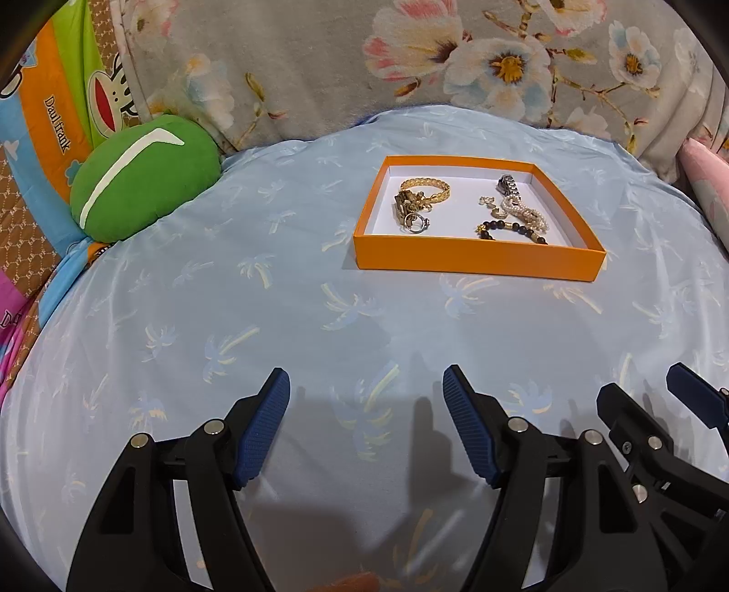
<question>Pixel <274, 400> is how far from the camera (millimeters)? A rough figure will do.</question>
<answer>95 millimeters</answer>
<question>What's the depth to pixel <191, 176> (millimeters)? A rough figure will do.</question>
<answer>433 millimeters</answer>
<question>Tell me which of pixel <304, 469> and pixel <603, 274> is more distant from the lens.</question>
<answer>pixel <603, 274></answer>
<question>What's the camera's distance to pixel <243, 133> (millimeters)? A rough figure will do.</question>
<answer>487 millimeters</answer>
<question>If I drew a straight line from pixel <243, 133> to pixel <274, 400>, how long would it be (millimeters)? A rough figure will do.</question>
<answer>594 millimeters</answer>
<question>In three-dimensional space, how far apart are pixel <304, 469> and pixel <142, 276> (millimeters)? A rough figure will do.</question>
<answer>307 millimeters</answer>
<question>How far does pixel <191, 176> sit from pixel <381, 292> (millimeters)? A rough figure will do.</question>
<answer>476 millimeters</answer>
<question>What's the depth of pixel <381, 292> in this frame (millimeters)? A rough figure will do.</question>
<answer>201 millimeters</answer>
